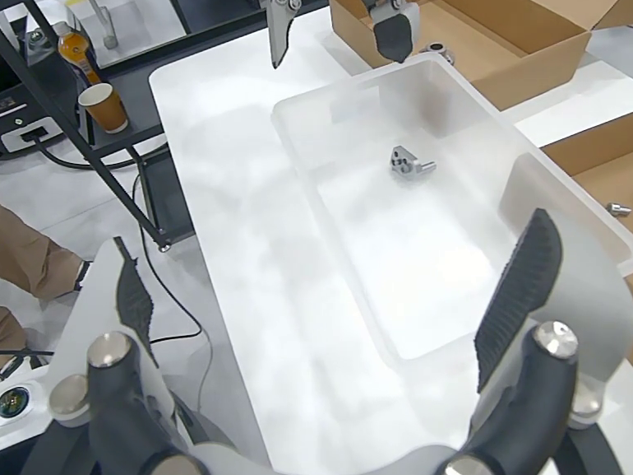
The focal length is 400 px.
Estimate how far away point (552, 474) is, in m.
0.269
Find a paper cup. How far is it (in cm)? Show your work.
Location: (102, 102)
Opposite edges: (88, 88), (125, 126)
Size in pixels = sqrt((125 - 88)^2 + (126 - 88)^2) = 53 px
Real size ≈ 11.5 cm
Distance = focal length * real size / size in pixels = 400 * 11.5 / 53 = 86.8 cm
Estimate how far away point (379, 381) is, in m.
0.323
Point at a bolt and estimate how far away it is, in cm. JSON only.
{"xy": [555, 337], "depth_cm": 7.4}
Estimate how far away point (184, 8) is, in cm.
200.4
